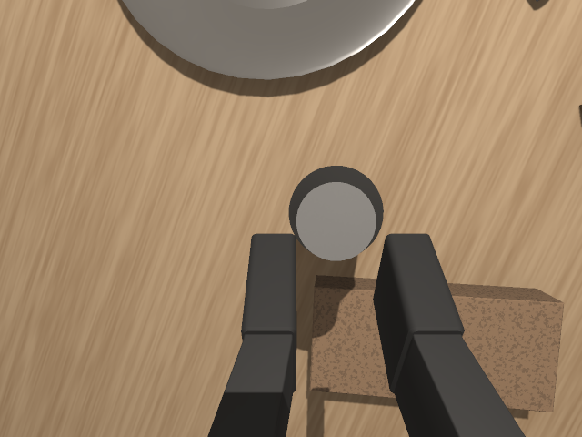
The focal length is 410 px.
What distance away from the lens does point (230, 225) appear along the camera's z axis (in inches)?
12.16

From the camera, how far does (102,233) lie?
1.051ft

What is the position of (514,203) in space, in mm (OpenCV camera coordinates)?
(156, -10, 286)

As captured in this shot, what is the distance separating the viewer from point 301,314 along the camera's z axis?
1.014 ft

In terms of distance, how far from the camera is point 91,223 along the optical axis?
0.321 metres

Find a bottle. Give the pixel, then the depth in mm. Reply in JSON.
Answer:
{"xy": [336, 212], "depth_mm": 154}

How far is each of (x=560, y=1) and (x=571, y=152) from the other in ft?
0.329

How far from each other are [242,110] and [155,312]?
0.170 meters

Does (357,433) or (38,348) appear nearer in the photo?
(357,433)

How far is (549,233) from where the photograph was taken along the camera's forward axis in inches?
11.22

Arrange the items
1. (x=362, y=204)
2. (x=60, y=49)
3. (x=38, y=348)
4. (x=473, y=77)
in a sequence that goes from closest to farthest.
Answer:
(x=362, y=204), (x=473, y=77), (x=60, y=49), (x=38, y=348)

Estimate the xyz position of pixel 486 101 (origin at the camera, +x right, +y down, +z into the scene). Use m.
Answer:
(0.135, -0.081, 0.282)

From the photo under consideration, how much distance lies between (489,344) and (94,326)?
0.961 ft

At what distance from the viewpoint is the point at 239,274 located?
0.312 m

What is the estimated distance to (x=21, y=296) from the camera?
1.091 ft

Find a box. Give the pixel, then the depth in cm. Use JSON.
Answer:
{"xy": [493, 334], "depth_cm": 26.0}

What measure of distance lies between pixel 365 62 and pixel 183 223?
7.02 inches

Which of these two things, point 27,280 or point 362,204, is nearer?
point 362,204

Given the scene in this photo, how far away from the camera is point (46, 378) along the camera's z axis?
33.7 cm
